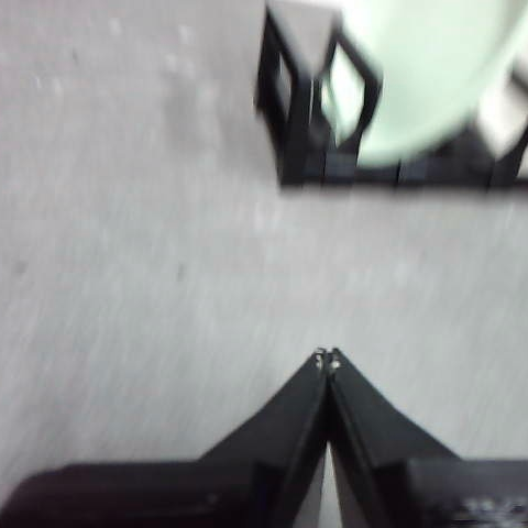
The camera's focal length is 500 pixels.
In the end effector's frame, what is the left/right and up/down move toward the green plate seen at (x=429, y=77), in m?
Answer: It's 0.071 meters to the right and 0.072 meters up in the gripper's frame.
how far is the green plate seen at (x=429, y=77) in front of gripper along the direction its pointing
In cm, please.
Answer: About 25.5 centimeters, forward only.
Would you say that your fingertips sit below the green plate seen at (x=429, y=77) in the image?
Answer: Yes.
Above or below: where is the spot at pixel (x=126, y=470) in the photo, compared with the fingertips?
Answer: The spot at pixel (x=126, y=470) appears below the fingertips in the photo.
